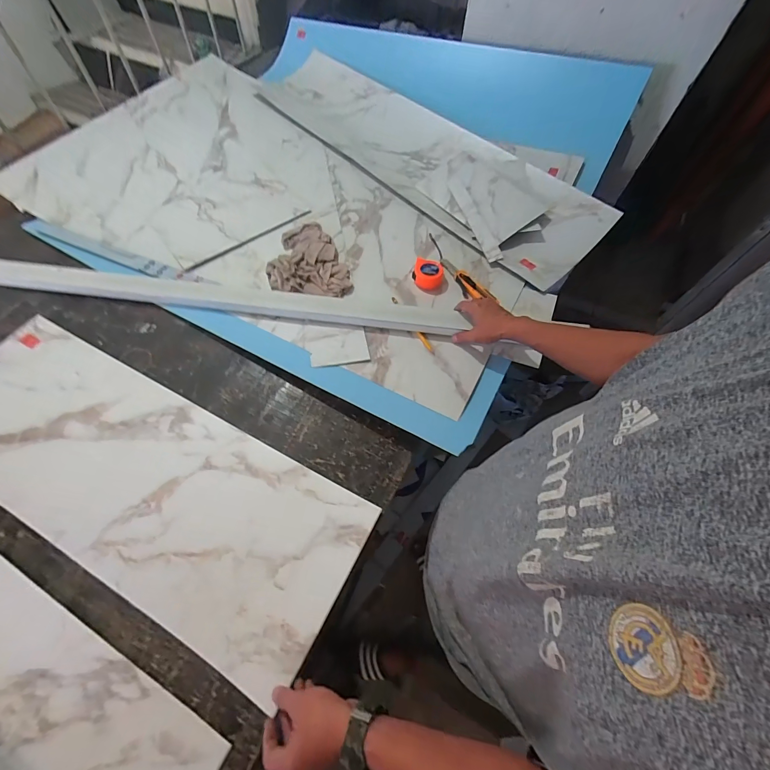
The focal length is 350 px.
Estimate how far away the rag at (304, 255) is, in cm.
84.2
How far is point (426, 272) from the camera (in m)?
0.805
